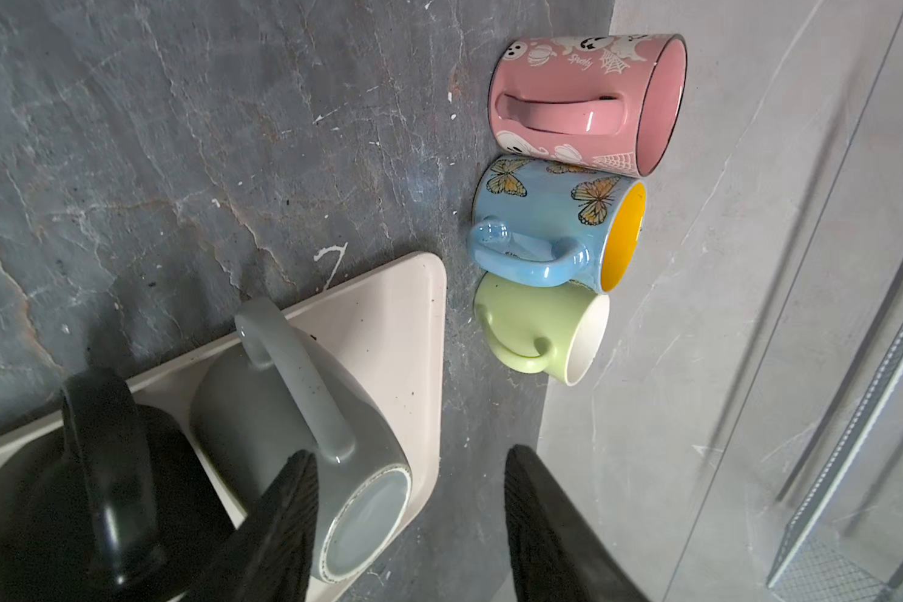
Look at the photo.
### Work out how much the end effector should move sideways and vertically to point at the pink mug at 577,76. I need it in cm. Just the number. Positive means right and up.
+11.3, +6.1

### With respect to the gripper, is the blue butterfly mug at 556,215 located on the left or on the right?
right

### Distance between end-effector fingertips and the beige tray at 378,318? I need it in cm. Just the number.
20.9

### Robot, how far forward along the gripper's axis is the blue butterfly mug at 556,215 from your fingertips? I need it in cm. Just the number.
21.1

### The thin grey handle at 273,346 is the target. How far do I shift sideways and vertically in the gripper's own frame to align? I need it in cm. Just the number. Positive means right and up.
-5.8, -2.6

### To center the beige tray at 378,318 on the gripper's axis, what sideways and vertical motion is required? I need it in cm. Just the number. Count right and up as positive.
-2.2, -9.2

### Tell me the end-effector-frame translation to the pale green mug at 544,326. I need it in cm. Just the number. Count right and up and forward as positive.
+11.3, -12.0, +21.2

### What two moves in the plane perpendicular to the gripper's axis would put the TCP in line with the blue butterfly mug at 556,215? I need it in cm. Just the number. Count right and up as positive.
+10.8, -2.6

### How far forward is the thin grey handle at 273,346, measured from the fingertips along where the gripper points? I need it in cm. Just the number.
7.7

